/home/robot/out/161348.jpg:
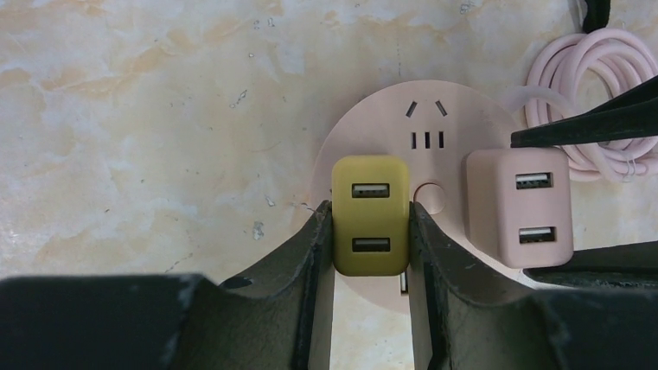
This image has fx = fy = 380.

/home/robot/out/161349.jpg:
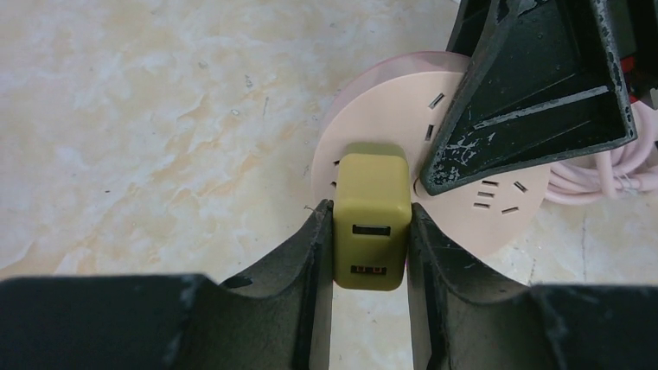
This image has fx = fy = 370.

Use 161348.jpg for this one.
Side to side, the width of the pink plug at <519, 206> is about 4 cm.
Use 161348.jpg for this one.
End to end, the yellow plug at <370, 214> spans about 4 cm.
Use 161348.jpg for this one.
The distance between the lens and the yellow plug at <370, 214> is 12 cm.
